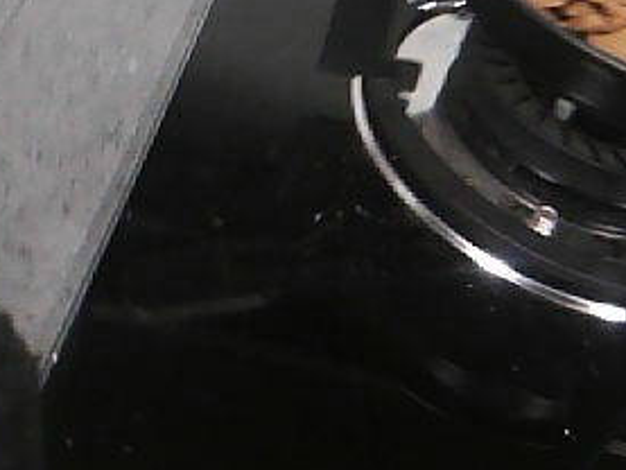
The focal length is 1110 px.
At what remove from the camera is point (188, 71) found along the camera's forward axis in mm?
394

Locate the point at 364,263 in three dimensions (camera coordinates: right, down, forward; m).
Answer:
(0.016, 0.009, 0.348)

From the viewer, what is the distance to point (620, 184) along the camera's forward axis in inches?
13.98

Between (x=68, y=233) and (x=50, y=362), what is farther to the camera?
(x=68, y=233)

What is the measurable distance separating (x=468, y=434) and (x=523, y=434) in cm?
1.7

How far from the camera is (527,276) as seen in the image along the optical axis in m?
0.350

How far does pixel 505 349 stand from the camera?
1.103ft

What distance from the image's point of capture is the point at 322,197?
36.4 centimetres

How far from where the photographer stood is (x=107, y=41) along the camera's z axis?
1.306ft

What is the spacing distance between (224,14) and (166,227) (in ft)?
0.374

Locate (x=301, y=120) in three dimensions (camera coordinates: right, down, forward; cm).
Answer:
(-0.4, -4.0, 38.9)

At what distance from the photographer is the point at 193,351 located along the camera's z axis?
31.1 cm

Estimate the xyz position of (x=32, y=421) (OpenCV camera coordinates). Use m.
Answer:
(-0.024, 0.016, 0.102)

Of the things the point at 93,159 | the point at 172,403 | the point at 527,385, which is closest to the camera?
the point at 172,403

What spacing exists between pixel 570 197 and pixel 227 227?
0.371 feet

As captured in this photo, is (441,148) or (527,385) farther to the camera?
(441,148)

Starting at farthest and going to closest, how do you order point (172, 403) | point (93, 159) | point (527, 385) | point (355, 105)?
point (355, 105)
point (93, 159)
point (527, 385)
point (172, 403)

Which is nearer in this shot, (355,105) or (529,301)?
(529,301)

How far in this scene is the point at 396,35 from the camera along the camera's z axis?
380 mm

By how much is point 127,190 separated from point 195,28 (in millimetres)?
90

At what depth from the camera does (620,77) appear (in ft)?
0.986

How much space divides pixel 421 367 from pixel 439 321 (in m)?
0.019

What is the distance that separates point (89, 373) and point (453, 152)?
14.5 cm
